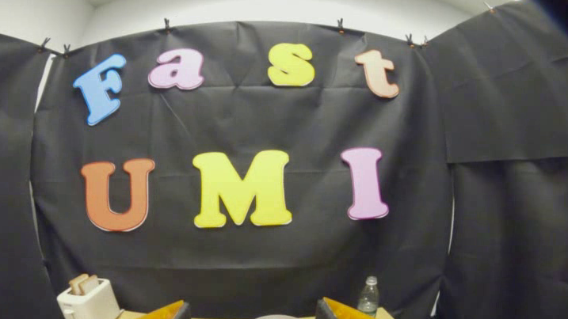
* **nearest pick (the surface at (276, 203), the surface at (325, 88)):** surface at (276, 203)
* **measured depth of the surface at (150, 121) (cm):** 90.6
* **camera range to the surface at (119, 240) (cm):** 77.3
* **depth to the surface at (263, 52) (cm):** 109.2
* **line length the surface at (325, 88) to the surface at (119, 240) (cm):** 112.3
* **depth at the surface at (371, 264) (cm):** 90.8
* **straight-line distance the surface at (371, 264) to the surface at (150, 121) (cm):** 110.3
